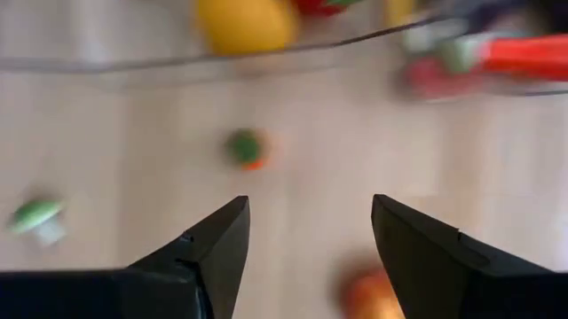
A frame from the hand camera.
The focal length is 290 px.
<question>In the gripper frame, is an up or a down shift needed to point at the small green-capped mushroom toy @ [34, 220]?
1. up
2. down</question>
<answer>2.</answer>
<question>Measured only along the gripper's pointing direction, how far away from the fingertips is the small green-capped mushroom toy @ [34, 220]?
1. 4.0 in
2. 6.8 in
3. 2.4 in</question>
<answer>1.</answer>
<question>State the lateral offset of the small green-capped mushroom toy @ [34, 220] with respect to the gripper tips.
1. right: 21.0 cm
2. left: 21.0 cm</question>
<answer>2.</answer>
